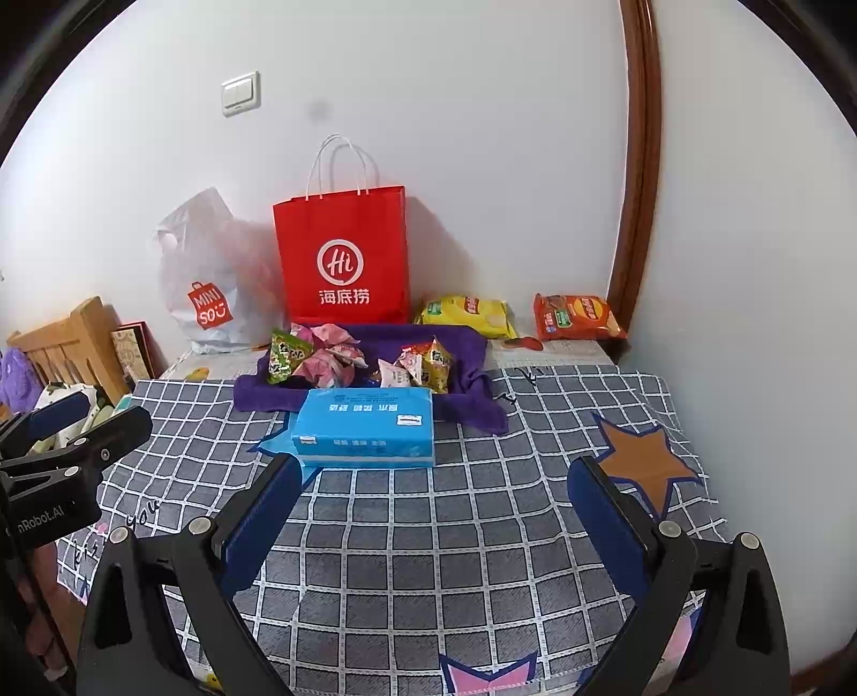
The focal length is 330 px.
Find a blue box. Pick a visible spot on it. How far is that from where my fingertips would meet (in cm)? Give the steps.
Where the fingertips would meet: at (437, 455), depth ≈ 12.9 cm
Blue box: at (346, 429), depth ≈ 33.9 cm
Forward = object depth - fingertip depth = 33.9 - 12.9 = 21.0 cm
Right of the fingertips ≈ -9.5 cm
Down from the fingertips ≈ 3.2 cm
Total distance = sqrt(forward^2 + right^2 + down^2) = sqrt(21.0^2 + (-9.5)^2 + 3.2^2) = 23.3 cm
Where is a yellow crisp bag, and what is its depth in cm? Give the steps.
Pixel: (483, 315)
Edge pixels: (424, 309), (509, 321)
Apparent span = sqrt((509 - 424)^2 + (321 - 309)^2) = 86 px
Actual span ≈ 16.4 cm
Distance = focal length * actual span / apparent span = 330 * 16.4 / 86 = 62.9 cm
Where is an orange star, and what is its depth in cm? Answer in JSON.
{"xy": [641, 460], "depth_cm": 35.0}
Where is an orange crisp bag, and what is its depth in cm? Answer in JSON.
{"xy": [584, 317], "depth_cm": 62.1}
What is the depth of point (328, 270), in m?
0.543
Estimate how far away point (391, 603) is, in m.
0.230
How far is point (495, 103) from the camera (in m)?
0.459
